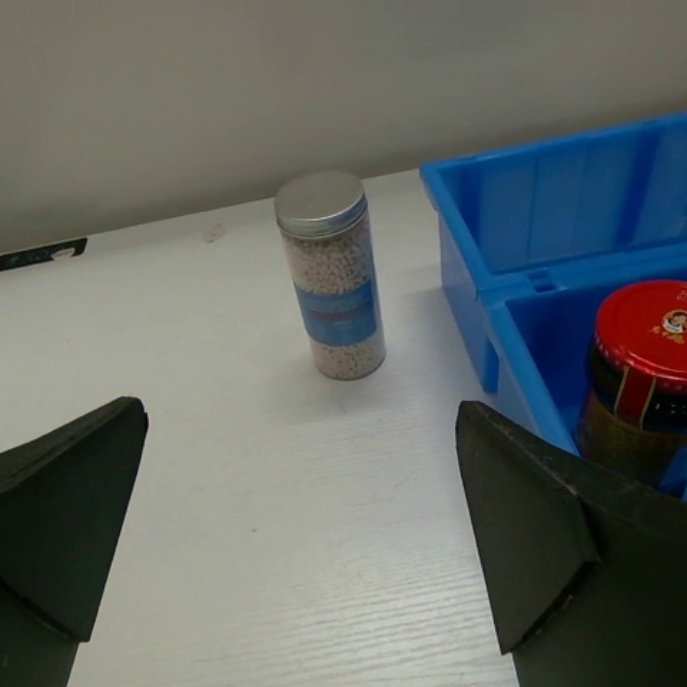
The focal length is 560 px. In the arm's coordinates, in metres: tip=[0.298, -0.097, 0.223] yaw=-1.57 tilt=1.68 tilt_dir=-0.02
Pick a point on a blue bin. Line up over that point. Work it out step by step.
Blue bin: pixel (564, 221)
Going straight down, the gripper lands at: (363, 665)
Offset right in the picture ≈ 0.188 m
Offset up in the picture ≈ 0.310 m
Picture right, in the arm's axes = (cos(yaw), sin(yaw)) = (cos(-1.57), sin(-1.57)) = (0.001, -1.000)
Picture up, in the arm's axes = (-sin(yaw), cos(yaw)) = (1.000, 0.001)
Move = offset right · picture right + offset up · picture up = 0.188 · (0.001, -1.000) + 0.310 · (1.000, 0.001) = (0.310, -0.188) m
Goal = tip + move = (0.298, -0.097) + (0.310, -0.188) = (0.608, -0.285) m
Distance to move = √(0.310² + (-0.188)²) = 0.363 m
Already lined up (within 0.02 m)? 0.363 ≥ 0.02, so no
